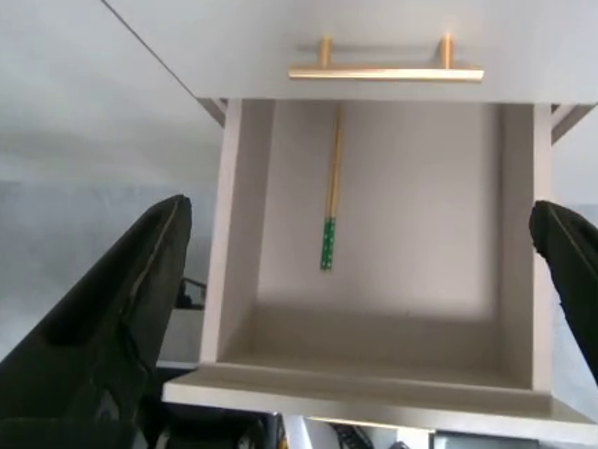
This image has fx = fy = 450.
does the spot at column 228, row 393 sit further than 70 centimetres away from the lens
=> Nope
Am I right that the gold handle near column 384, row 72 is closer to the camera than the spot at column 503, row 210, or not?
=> Yep
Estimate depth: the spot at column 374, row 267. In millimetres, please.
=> 597 millimetres
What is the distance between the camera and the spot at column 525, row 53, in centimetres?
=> 29.6 centimetres
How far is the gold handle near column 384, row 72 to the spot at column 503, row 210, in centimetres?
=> 32.5 centimetres
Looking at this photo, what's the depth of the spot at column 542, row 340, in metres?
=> 0.423 metres
